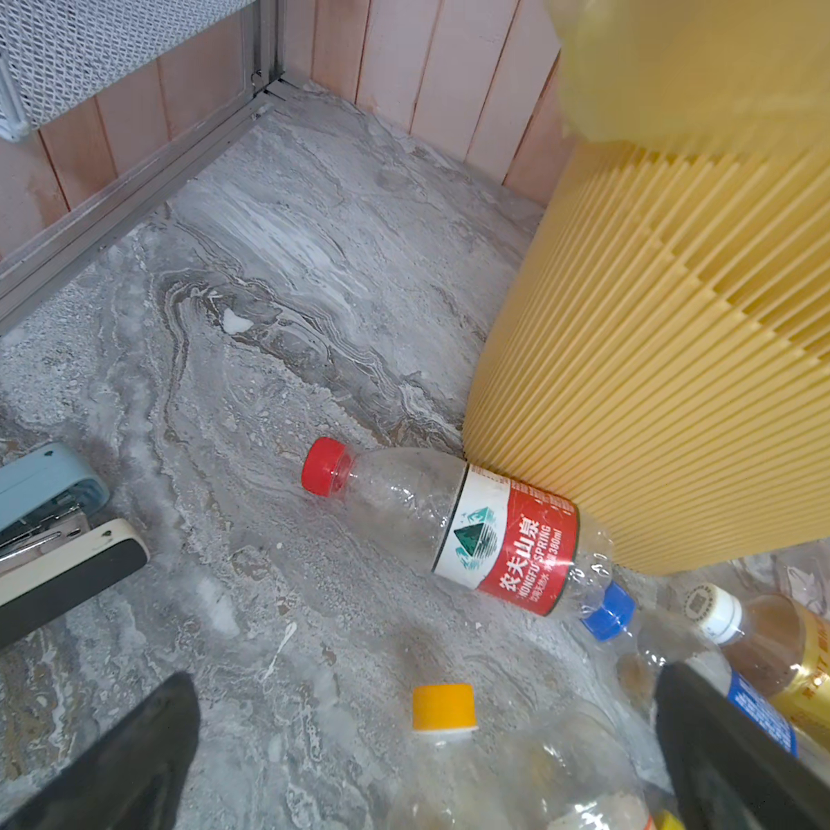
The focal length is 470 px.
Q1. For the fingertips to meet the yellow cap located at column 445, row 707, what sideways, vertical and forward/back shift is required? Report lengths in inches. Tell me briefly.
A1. I'd say 0.4 in right, 4.5 in down and 3.0 in forward.

